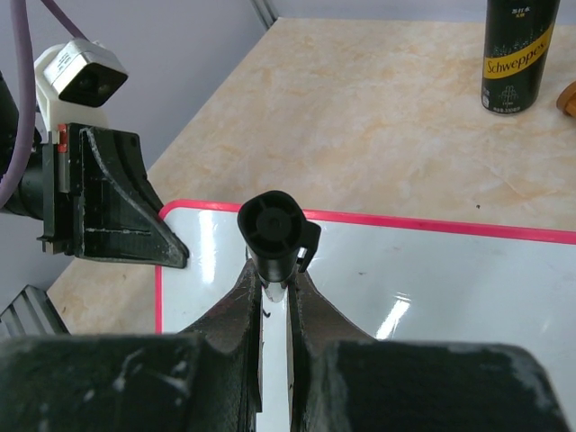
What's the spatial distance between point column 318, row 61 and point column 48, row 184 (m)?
0.491

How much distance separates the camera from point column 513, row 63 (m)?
0.344

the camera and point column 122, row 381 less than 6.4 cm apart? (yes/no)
yes

